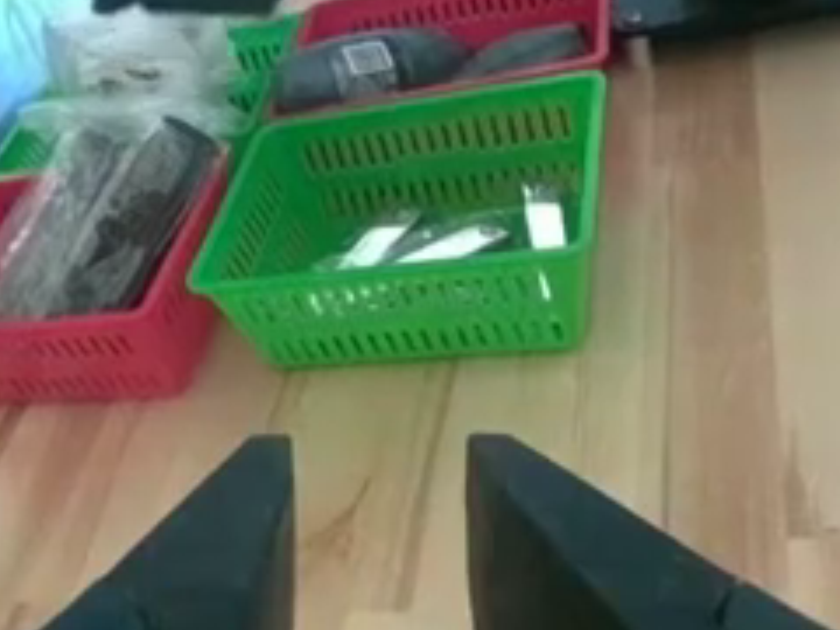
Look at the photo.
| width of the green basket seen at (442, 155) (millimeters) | 155 |
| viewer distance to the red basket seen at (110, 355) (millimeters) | 460 |
